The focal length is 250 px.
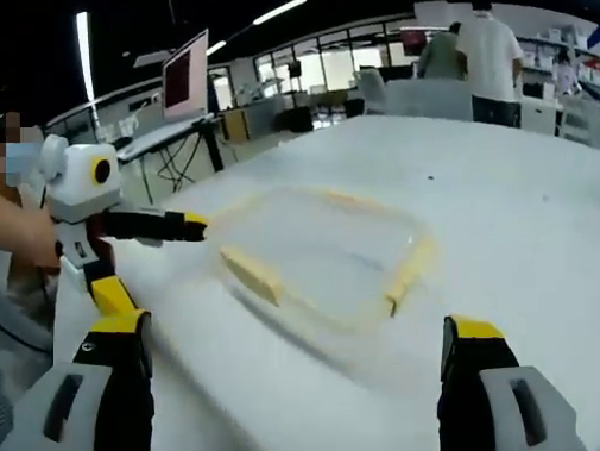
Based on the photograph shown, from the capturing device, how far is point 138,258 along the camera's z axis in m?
0.330

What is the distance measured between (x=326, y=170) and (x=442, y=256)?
1.042ft

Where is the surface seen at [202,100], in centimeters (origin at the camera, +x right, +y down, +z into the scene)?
(-25.3, -32.2, 56.2)

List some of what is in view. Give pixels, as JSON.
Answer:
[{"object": "clear plastic food container", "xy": [323, 254]}]

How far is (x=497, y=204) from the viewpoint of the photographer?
282mm

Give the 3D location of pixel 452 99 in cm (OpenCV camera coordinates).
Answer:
(78.9, -62.5, 99.9)

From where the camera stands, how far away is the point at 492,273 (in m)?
0.192

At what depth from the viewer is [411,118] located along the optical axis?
0.880 metres

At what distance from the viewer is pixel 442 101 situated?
103.1 cm

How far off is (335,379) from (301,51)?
19.756ft

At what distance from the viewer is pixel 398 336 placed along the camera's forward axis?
17.1 cm

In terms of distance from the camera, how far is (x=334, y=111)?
15.463 ft

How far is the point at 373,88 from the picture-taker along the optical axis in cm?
202.9

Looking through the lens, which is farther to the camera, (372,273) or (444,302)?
(372,273)

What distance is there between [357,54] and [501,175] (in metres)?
5.377

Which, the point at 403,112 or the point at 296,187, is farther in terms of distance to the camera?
the point at 403,112

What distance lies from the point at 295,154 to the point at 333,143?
120 millimetres

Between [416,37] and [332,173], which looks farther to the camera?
[416,37]
